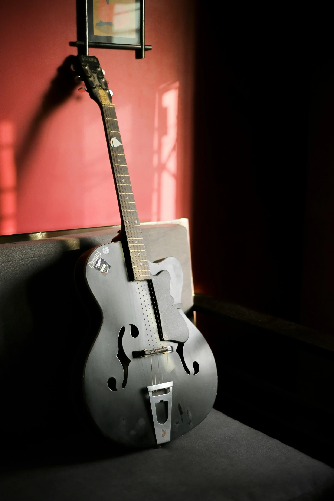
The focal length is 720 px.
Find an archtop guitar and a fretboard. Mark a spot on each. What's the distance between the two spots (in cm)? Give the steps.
Archtop guitar: pixel (137, 319), depth ≈ 184.2 cm
Fretboard: pixel (125, 196), depth ≈ 192.7 cm
Difference in the image plane ≈ 32.2 cm
Depth difference = 192.7 − 184.2 = 8.5 cm
Distance = √(difference in the image plane² + depth difference²) = √(32.2² + 8.5²) = 33.3 cm
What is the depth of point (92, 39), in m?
2.09
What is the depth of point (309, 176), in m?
2.68
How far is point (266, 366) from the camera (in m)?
2.73
